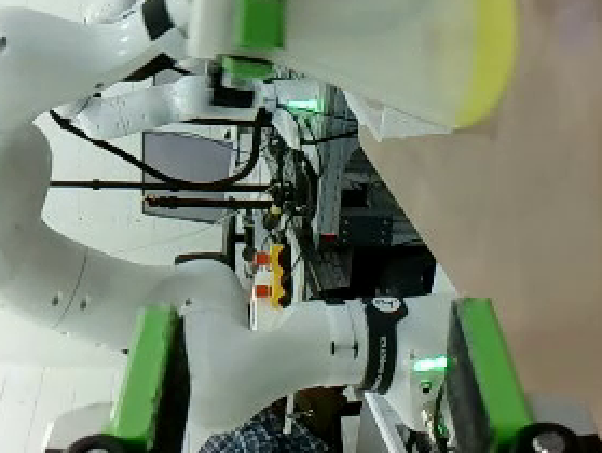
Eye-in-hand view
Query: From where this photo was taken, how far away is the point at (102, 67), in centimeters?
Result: 66.7
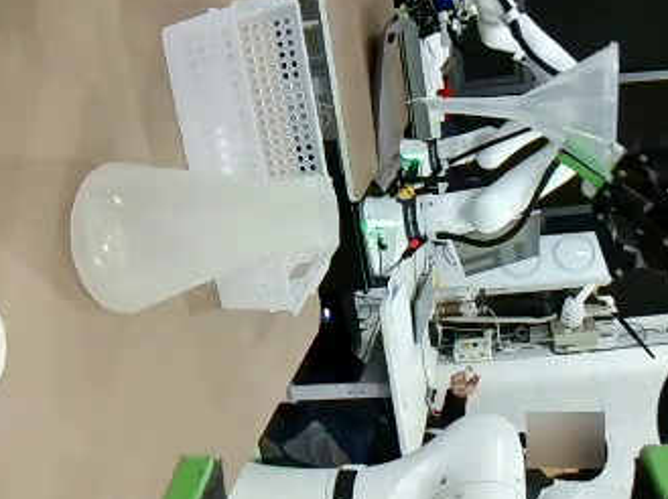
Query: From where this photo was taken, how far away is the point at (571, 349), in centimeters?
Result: 496.9
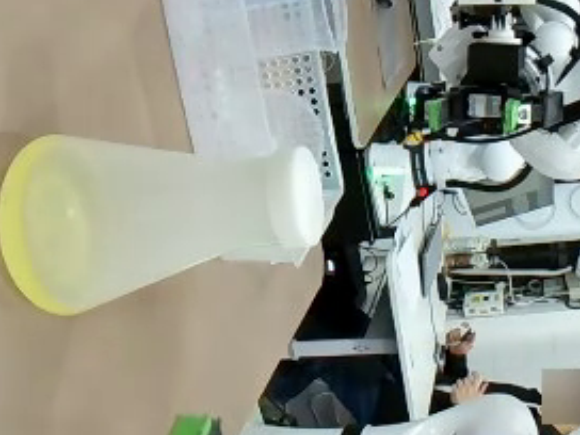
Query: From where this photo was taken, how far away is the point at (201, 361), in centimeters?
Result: 63.9
